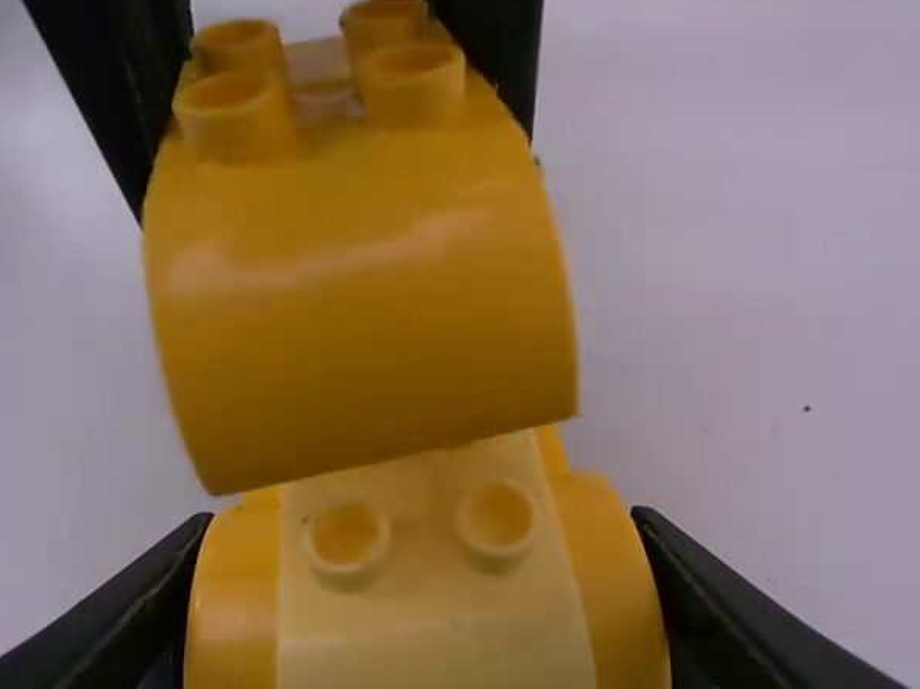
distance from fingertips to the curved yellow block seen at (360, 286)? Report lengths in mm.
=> Roughly 59 millimeters
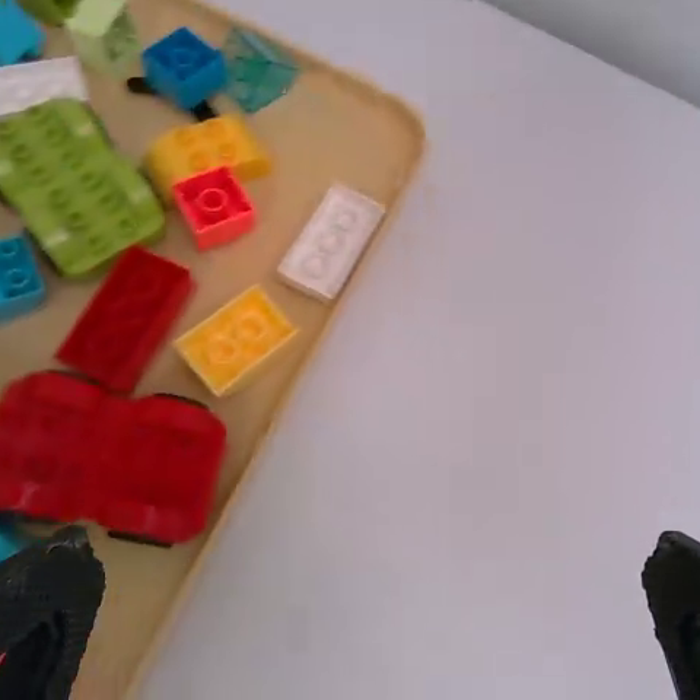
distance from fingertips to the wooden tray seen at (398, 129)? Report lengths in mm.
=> Roughly 304 millimeters
